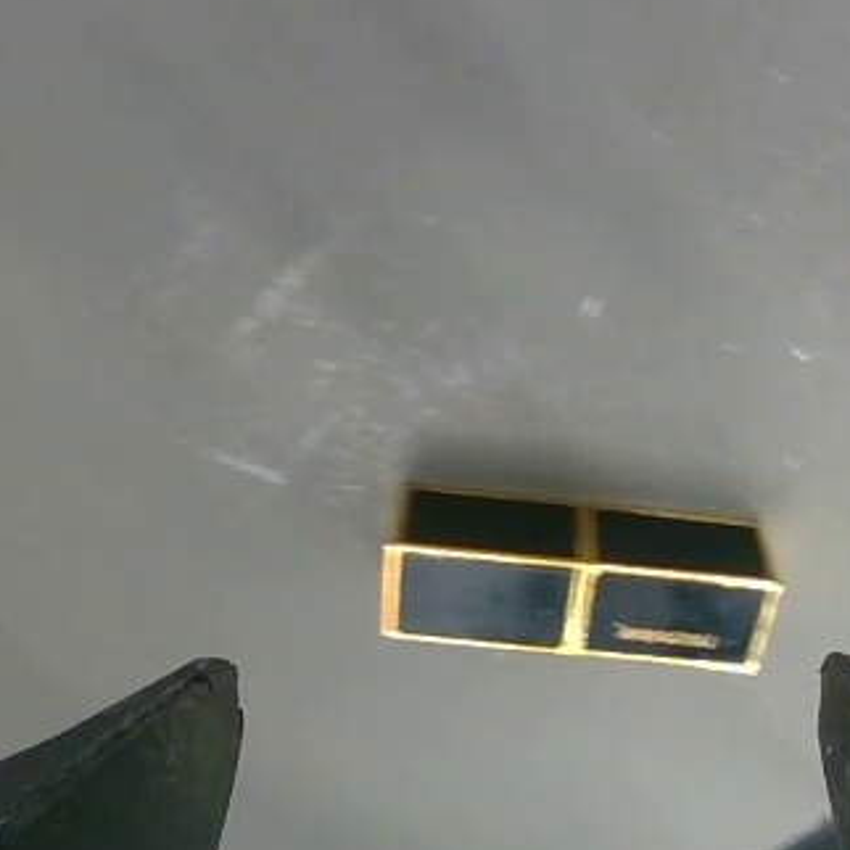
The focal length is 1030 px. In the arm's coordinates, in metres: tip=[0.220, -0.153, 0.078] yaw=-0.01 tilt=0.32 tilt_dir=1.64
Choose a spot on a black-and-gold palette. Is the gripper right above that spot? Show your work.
Black-and-gold palette: at (523, 574)
Going straight down, the gripper lands at: (536, 468)
Gap right in the image ~ -0.002 m
Gap up in the image ~ -0.011 m
Image right, in the arm's axes = (cos(yaw), sin(yaw)) = (cos(-0.01), sin(-0.01)) = (1.000, -0.010)
Image up, in the arm's axes = (-sin(yaw), cos(yaw)) = (0.010, 1.000)
Move = gap right * image right + gap up * image up = -0.002 * (1.000, -0.010) + (-0.011) * (0.010, 1.000) = (-0.002, -0.011) m
Goal = tip + move = (0.220, -0.153) + (-0.002, -0.011) = (0.218, -0.164) m
Length of the move = sqrt((-0.002)**2 + (-0.011)**2) = 0.011 m
Lined up (within 0.02 m)? 0.011 < 0.02, so yes
